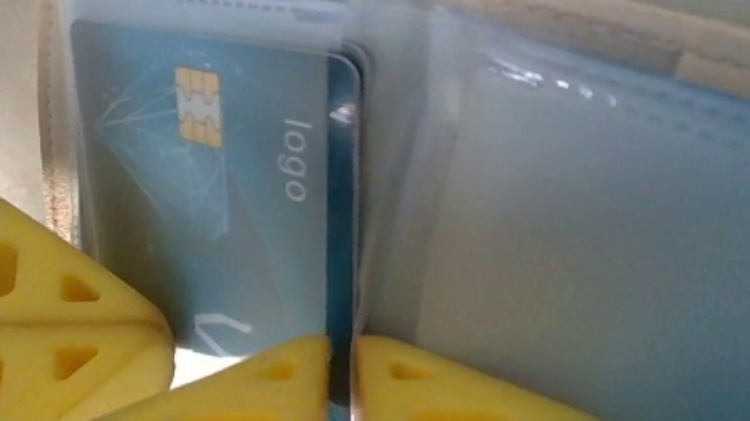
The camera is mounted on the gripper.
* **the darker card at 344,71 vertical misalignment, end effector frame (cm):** 4.1 up
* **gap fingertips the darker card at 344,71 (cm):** 4.3
